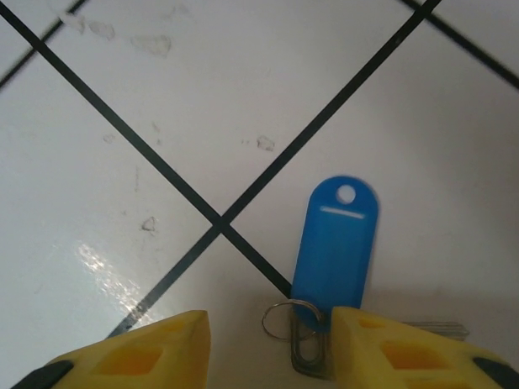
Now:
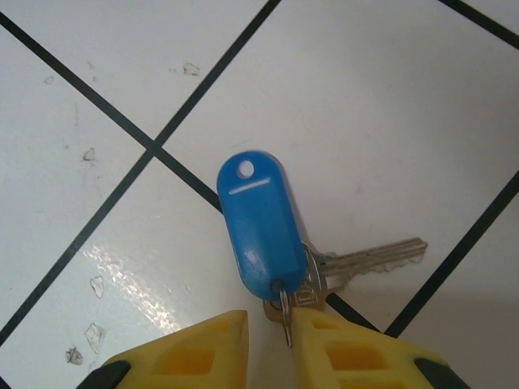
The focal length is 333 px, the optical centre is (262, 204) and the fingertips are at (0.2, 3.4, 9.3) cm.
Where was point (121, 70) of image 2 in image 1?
[189, 135]
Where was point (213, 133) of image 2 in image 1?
[287, 214]
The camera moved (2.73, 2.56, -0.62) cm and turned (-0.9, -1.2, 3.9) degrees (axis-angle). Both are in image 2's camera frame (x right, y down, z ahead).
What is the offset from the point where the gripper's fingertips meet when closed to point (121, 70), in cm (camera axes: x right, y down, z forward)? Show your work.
Same point in image 1: (189, 135)
Lens distortion: small
With the camera's turn undone = (189, 135) rotated by (0.9, 1.2, -3.9) degrees = (191, 135)
Parallax in x = 191 - 121 = 70 px
Pixels from centre = 191 - 262 = -71 px
Depth = (focal length * move right - pixels from centre * move ahead) / parallax = (333 * 2.73 - (-71) * (-0.62)) / 70 = (909.09 - 44.02) / 70 = 865.07 / 70 = 12.4 cm
Right of the camera = (x - centre x) * depth / focal length = (121 - 262) * 12.4 / 333 = -5.3 cm
Down from the camera = (y - centre y) * depth / focal length = (70 - 204) * 12.4 / 333 = -5.0 cm
Offset = (right, down, depth) - fingertips = (-5.3, -5.0, 12.4) - (0.2, 3.4, 9.3) = (-5.5, -8.4, 3.1) cm
Between the fingers? no
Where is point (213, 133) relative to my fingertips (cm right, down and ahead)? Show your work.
Same point in image 1: (287, 214)
Lens distortion: small
With the camera's turn undone = (287, 214) rotated by (0.9, 1.2, -3.9) degrees = (294, 207)
Parallax in x = 294 - 213 = 81 px
Pixels from centre = 294 - 262 = 32 px
Depth = (focal length * move right - pixels from centre * move ahead) / parallax = (333 * 2.73 - 32 * (-0.62)) / 81 = (909.09 - (-19.84)) / 81 = 928.93 / 81 = 11.5 cm
Right of the camera = (x - centre x) * depth / focal length = (213 - 262) * 11.5 / 333 = -1.7 cm
Down from the camera = (y - centre y) * depth / focal length = (133 - 204) * 11.5 / 333 = -2.5 cm
Offset = (right, down, depth) - fingertips = (-1.7, -2.5, 11.5) - (0.2, 3.4, 9.3) = (-1.9, -5.9, 2.2) cm
Between the fingers? no
